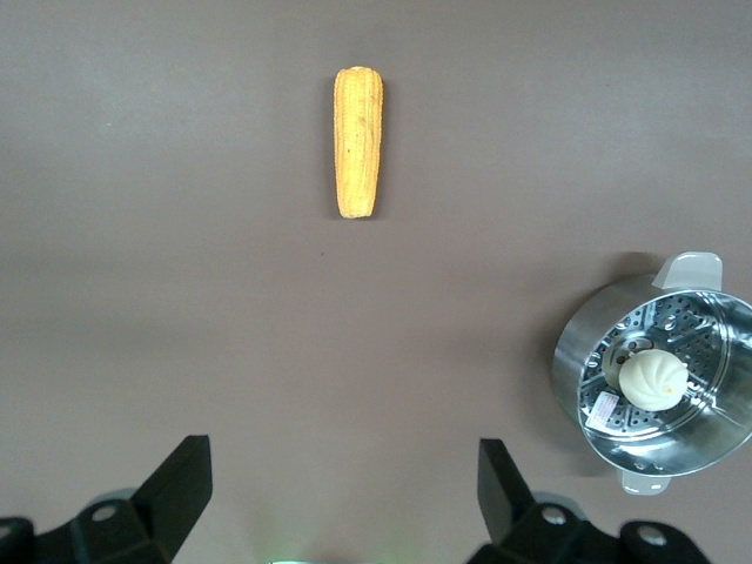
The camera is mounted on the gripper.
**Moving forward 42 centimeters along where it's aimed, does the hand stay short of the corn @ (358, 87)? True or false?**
false

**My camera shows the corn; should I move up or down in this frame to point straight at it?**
up

